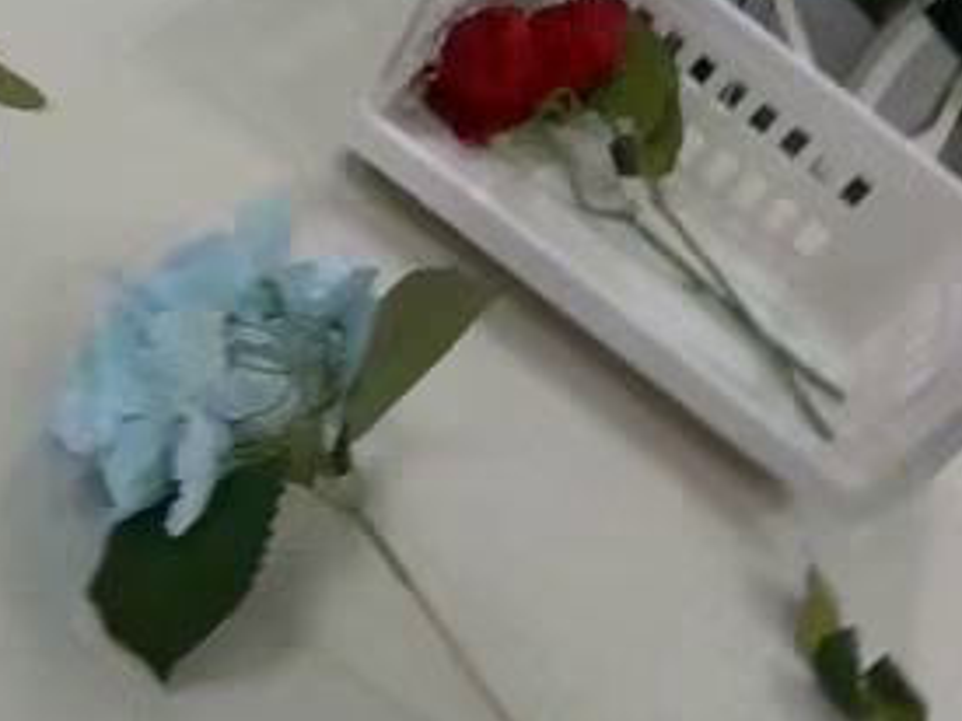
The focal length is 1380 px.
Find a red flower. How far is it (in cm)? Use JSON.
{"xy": [484, 78], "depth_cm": 76.6}
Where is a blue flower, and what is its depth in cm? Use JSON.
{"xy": [201, 365], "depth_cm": 46.4}
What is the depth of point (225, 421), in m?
0.470
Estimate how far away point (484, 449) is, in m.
0.640
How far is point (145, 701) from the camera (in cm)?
46.4
